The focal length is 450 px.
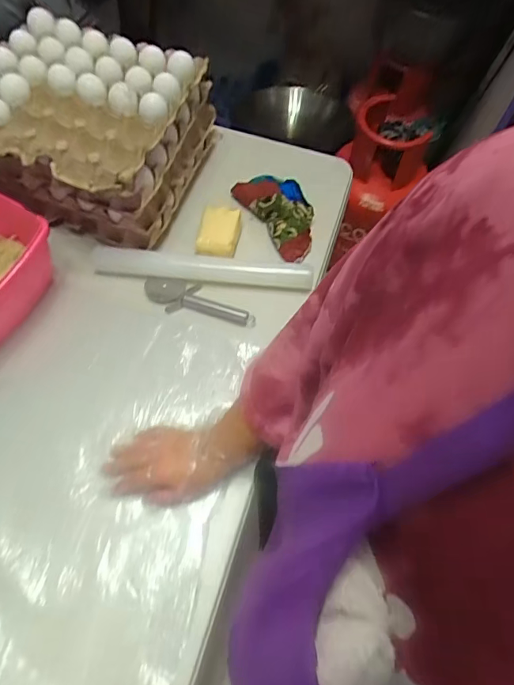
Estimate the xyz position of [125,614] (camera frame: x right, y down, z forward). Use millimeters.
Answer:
(-150, 311, 509)

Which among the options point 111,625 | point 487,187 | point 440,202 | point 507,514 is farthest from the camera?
point 111,625

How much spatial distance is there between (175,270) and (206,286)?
0.06 meters

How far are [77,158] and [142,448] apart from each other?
1.243 feet

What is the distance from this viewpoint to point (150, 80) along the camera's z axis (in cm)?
62.2

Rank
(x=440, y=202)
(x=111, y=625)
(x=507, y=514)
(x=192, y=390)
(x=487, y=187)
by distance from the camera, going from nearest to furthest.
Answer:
(x=507, y=514) → (x=487, y=187) → (x=440, y=202) → (x=111, y=625) → (x=192, y=390)

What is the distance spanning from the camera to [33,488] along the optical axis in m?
0.60

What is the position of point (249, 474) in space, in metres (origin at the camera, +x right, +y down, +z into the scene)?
(-0.009, 0.167, 0.562)

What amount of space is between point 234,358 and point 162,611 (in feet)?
1.08

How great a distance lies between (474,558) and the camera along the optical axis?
6.90 inches

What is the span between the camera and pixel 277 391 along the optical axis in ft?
1.56

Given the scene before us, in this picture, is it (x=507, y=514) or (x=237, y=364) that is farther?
(x=237, y=364)

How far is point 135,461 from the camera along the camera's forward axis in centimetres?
56.2

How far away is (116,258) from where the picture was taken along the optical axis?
704mm

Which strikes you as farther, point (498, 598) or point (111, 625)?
point (111, 625)

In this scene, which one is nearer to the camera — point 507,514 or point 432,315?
point 507,514

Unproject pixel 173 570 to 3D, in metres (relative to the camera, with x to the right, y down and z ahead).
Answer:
(-0.099, 0.271, 0.530)

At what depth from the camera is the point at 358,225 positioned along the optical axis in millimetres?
1325

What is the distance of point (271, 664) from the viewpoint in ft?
0.68

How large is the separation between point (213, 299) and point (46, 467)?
13.18 inches

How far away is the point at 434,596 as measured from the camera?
0.629ft

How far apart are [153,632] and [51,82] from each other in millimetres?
717

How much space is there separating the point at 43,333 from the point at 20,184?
233 mm
